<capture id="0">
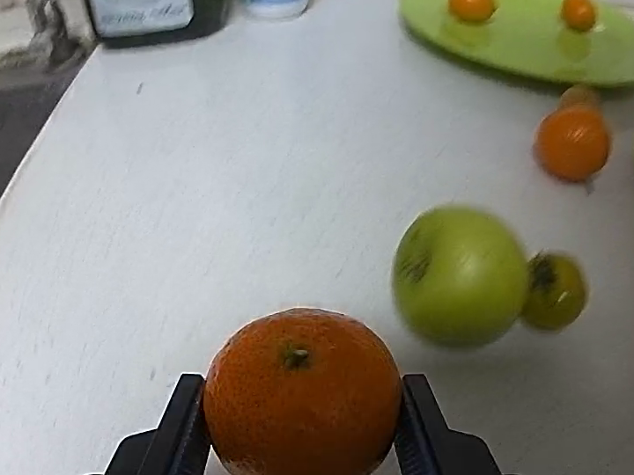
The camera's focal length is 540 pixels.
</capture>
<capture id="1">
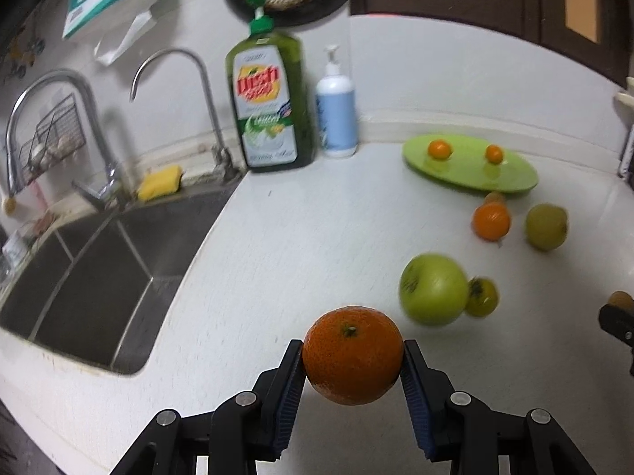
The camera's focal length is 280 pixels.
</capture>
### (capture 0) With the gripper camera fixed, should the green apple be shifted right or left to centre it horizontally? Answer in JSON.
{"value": "left"}

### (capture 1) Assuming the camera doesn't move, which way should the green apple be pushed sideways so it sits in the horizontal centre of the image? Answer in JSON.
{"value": "left"}

